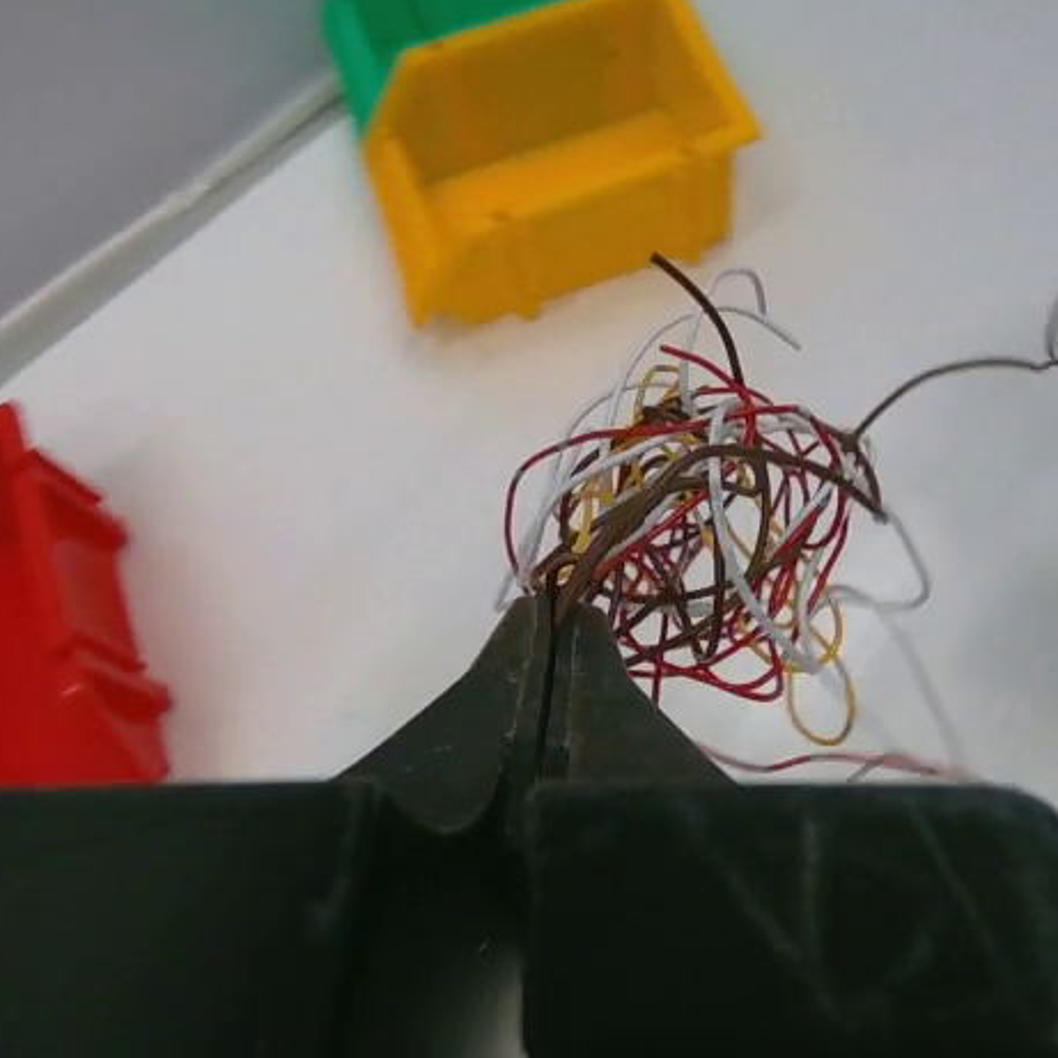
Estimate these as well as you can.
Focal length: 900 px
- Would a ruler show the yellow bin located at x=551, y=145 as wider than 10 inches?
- No
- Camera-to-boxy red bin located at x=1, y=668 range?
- 15.9 inches
